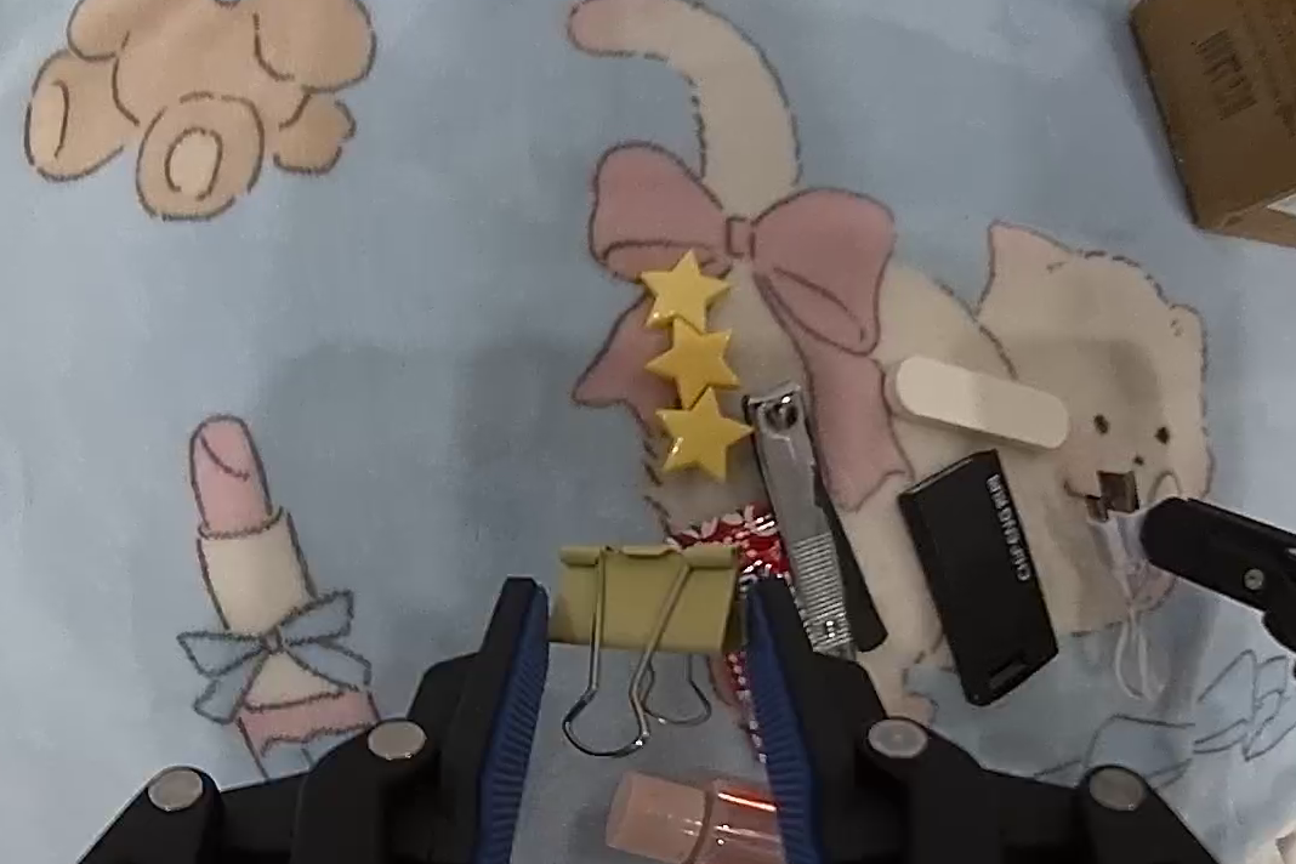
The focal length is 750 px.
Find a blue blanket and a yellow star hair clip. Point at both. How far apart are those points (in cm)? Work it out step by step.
Blue blanket: pixel (387, 354), depth ≈ 15.5 cm
Yellow star hair clip: pixel (688, 362), depth ≈ 16.5 cm
Difference in the image plane ≈ 6.5 cm
Depth difference = 16.5 − 15.5 = 1.0 cm
Total distance = √(difference in the image plane² + depth difference²) = √(6.5² + 1.0²) = 6.6 cm
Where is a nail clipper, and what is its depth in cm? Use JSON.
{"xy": [805, 528], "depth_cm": 16.6}
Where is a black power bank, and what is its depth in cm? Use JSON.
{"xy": [978, 573], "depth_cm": 17.1}
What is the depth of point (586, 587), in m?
0.129
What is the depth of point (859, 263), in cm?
18.3
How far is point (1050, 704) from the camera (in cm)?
17.8
